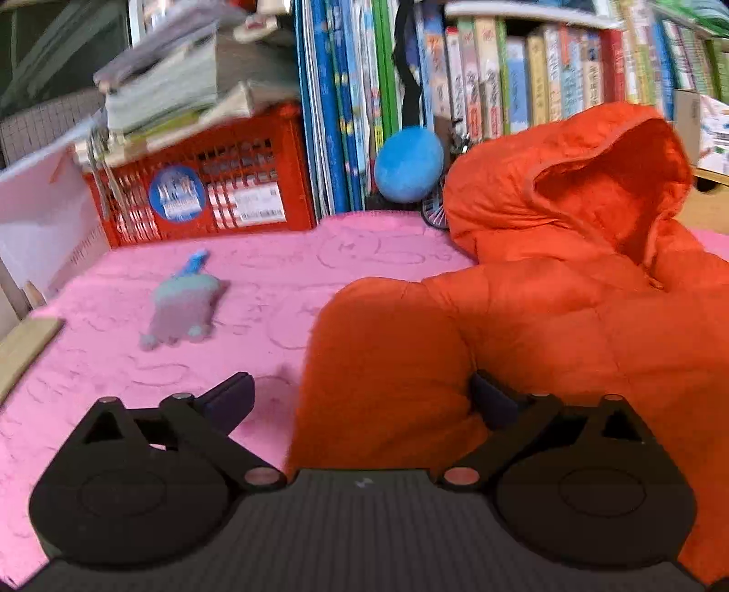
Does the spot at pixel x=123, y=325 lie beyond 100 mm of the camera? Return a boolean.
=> True
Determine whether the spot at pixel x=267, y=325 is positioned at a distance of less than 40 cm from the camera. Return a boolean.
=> True
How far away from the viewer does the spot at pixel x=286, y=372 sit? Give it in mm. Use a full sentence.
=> The camera sees the spot at pixel x=286, y=372 at a depth of 187 mm.
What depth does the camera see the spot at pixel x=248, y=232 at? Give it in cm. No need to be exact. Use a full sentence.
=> In this image, the depth of the spot at pixel x=248, y=232 is roughly 38 cm.
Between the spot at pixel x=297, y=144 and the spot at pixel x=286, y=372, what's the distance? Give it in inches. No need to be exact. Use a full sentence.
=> The vector from the spot at pixel x=297, y=144 to the spot at pixel x=286, y=372 has a length of 9 in.
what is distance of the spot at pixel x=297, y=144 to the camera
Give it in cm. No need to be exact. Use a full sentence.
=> The spot at pixel x=297, y=144 appears at a camera distance of 31 cm.
